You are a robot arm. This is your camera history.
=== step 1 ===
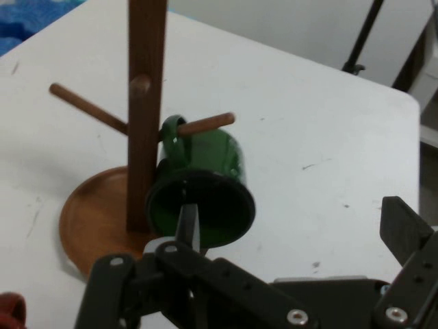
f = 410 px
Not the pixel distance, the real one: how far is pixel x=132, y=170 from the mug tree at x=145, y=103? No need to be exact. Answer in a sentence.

Pixel x=132, y=170 and the mug tree at x=145, y=103 sit about 7 centimetres from each other.

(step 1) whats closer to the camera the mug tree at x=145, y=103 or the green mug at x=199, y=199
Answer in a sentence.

Between the mug tree at x=145, y=103 and the green mug at x=199, y=199, the lens is nearest to the mug tree.

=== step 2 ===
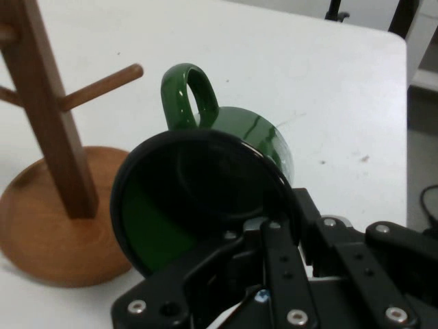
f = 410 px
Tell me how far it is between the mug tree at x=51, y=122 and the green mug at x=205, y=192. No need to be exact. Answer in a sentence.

The estimated distance from the green mug at x=205, y=192 to the mug tree at x=51, y=122 is 11 centimetres.

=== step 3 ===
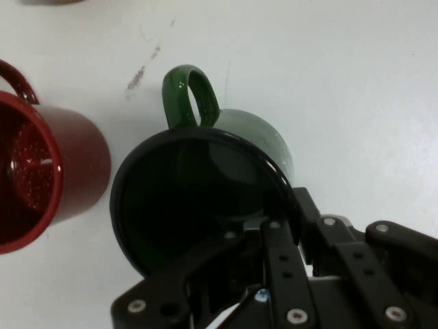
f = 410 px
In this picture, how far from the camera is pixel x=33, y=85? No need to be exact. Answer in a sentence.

From where the picture was taken, pixel x=33, y=85 is about 33 centimetres away.

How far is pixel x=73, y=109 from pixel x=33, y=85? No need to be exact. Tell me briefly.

Pixel x=73, y=109 and pixel x=33, y=85 sit about 4 centimetres from each other.

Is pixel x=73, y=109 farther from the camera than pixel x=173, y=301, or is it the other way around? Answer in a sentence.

Of pixel x=73, y=109 and pixel x=173, y=301, the one farther from the camera is pixel x=73, y=109.

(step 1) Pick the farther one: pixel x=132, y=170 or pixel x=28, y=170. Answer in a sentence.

Depth comparison of pixel x=132, y=170 and pixel x=28, y=170: the farther is pixel x=28, y=170.

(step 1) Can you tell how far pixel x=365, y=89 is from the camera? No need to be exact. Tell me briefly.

The camera's distance to pixel x=365, y=89 comes out to 68 centimetres.

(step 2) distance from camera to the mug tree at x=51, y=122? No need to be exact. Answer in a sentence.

The scene depth at the mug tree at x=51, y=122 is 27 centimetres.

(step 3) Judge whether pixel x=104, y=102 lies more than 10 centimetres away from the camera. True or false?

True.

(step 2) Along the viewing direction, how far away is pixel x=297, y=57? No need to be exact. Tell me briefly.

The range from the camera to pixel x=297, y=57 is 57 centimetres.

